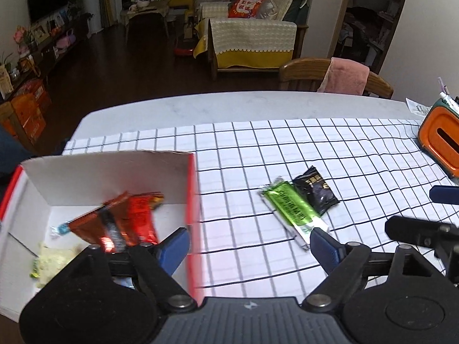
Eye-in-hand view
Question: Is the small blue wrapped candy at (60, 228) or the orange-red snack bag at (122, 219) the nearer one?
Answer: The orange-red snack bag.

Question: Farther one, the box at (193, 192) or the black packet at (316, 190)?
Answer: The black packet.

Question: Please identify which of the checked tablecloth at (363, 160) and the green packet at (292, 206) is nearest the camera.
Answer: The green packet.

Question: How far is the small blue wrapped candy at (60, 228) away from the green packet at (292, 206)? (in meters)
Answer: Approximately 0.361 meters.

